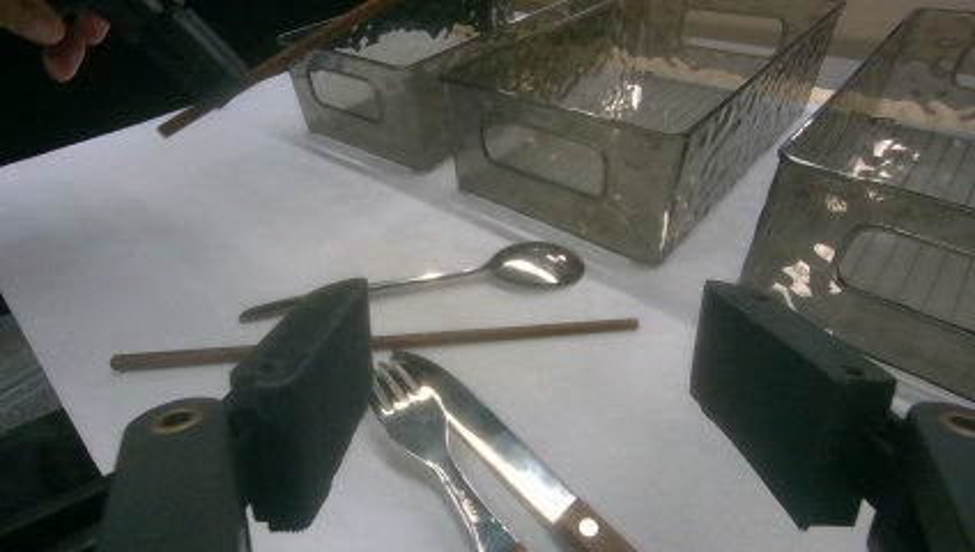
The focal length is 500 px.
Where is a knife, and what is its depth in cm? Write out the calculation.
Location: (495, 442)
Edges: (496, 470), (523, 442)
Size in the image = sqrt((523 - 496)^2 + (470 - 442)^2) = 39 px
Physical size: about 1.5 cm
Depth = focal length * physical size / size in the image = 500 * 1.5 / 39 = 19.2 cm
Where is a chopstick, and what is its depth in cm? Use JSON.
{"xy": [217, 355], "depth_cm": 24.3}
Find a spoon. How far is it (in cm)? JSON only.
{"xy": [532, 263], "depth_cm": 28.0}
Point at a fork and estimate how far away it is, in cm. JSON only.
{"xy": [408, 408], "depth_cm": 19.5}
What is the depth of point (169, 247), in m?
0.319
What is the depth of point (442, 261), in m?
0.289
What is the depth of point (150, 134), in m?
0.454
